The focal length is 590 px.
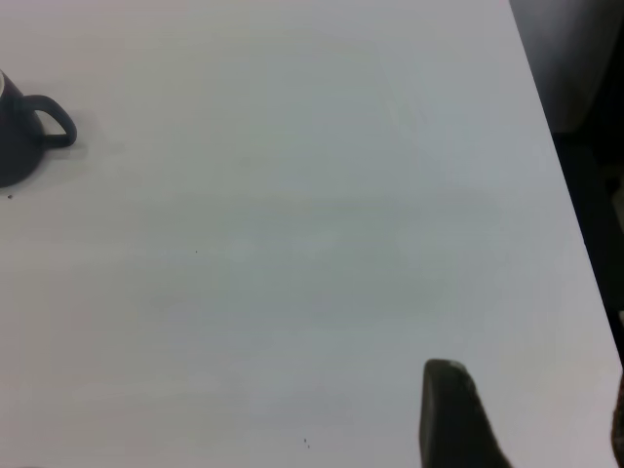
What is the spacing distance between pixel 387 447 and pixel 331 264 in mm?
154

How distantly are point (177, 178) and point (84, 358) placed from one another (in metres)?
0.179

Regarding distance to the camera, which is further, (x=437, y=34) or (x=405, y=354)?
(x=437, y=34)

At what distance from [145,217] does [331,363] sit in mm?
212

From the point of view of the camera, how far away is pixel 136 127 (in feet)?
1.907

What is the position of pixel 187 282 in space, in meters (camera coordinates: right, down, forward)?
(-0.101, 0.037, 0.505)

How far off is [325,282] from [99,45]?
358mm

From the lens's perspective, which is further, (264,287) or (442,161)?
(442,161)

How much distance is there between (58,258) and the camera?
1.692 ft

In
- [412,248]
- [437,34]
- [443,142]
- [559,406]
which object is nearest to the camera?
[559,406]

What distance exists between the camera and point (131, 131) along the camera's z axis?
57.9 centimetres

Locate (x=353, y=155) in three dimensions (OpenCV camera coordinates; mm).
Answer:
(45, -80, 566)

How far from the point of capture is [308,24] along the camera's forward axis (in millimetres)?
645

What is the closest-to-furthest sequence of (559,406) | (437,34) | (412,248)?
(559,406) → (412,248) → (437,34)

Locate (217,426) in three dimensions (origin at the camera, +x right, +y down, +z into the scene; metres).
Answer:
(-0.067, 0.142, 0.450)

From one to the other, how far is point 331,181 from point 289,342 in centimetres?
16.0

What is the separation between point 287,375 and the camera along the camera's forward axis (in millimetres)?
468

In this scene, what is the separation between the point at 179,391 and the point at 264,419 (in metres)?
0.070

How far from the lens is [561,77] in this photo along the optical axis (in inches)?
34.93

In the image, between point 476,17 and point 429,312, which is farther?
point 476,17

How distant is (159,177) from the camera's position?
554 millimetres

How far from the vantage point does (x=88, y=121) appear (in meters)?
0.584

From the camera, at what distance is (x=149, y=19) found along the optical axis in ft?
2.125
